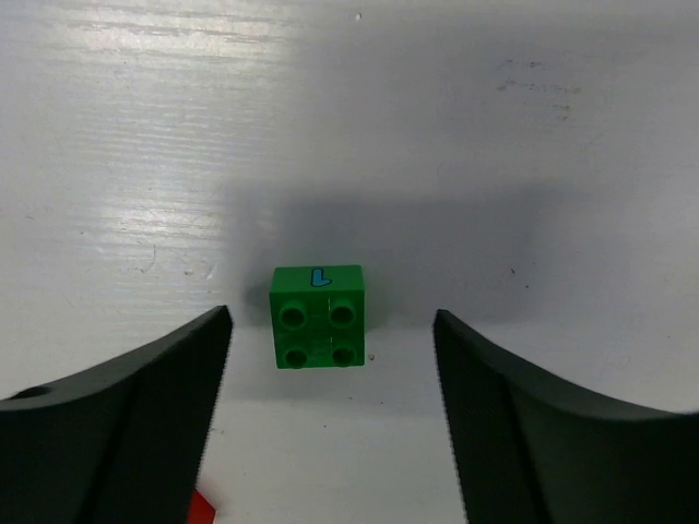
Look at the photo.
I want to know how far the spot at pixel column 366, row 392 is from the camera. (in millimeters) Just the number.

179

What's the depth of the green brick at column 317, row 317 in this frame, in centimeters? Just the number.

14.1

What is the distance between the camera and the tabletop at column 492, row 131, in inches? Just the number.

5.4

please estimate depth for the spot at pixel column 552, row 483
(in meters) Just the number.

0.065

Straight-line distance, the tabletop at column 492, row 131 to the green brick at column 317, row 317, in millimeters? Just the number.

83

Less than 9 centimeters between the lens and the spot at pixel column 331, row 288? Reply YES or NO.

NO

